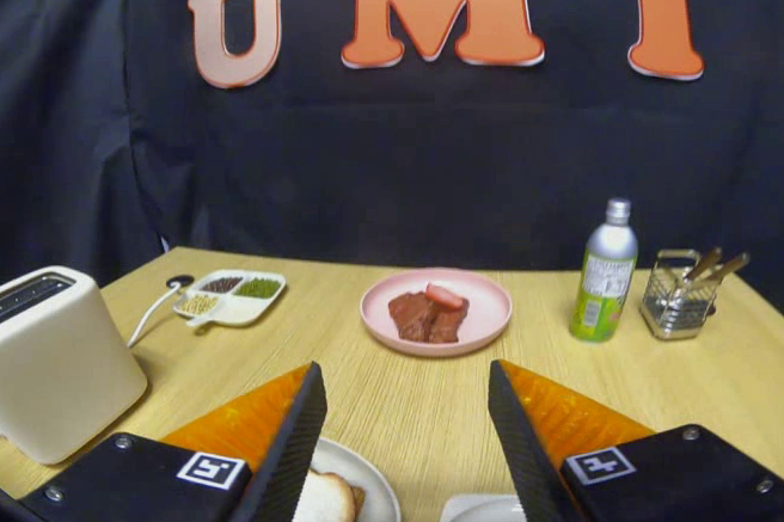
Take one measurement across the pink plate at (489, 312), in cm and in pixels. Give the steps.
Real span ≈ 20.6 cm
Edges: (361, 312), (510, 312)
Span in the image = 510 − 361 = 149 px
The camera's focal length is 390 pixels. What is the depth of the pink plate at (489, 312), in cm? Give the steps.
Distance = focal length × real span ÷ span in the image = 390 × 20.6 ÷ 149 = 53.9 cm
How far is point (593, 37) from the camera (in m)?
0.564
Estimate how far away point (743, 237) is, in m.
0.583
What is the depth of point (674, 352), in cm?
36.4
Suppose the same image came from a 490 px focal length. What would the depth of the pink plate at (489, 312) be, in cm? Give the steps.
Distance = focal length × real span ÷ span in the image = 490 × 20.6 ÷ 149 = 67.7 cm
